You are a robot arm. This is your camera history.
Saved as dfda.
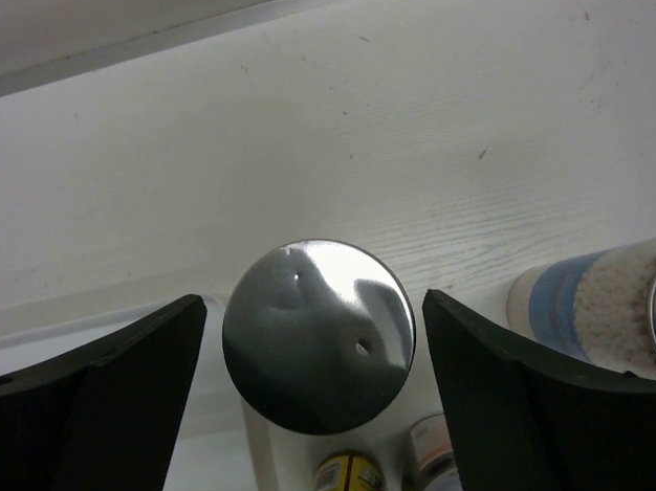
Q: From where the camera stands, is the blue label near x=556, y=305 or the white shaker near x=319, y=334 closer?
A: the white shaker
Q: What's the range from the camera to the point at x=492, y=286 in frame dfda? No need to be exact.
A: 10 inches
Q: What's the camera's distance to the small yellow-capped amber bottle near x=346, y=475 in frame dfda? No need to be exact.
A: 8 inches
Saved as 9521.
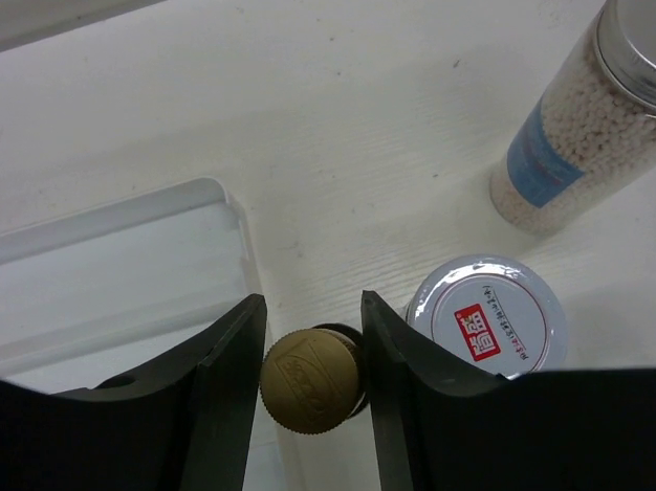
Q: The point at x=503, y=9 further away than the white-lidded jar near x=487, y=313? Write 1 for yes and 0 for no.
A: 1
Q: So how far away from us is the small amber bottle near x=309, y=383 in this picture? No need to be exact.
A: 4 inches
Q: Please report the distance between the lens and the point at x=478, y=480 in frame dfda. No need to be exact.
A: 4 inches
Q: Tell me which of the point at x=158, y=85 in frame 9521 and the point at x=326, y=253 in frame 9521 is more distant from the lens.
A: the point at x=158, y=85 in frame 9521
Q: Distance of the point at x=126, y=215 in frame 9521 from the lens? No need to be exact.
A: 11 inches
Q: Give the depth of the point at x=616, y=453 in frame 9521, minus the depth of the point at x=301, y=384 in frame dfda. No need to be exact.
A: -3 inches
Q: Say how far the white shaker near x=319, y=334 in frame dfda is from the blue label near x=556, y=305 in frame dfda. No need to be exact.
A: 5 inches
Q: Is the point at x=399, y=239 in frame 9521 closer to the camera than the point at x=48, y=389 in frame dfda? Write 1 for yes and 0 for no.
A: 0
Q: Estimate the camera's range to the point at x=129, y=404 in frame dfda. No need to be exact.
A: 4 inches
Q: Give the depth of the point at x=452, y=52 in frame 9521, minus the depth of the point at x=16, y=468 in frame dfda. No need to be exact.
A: 10 inches
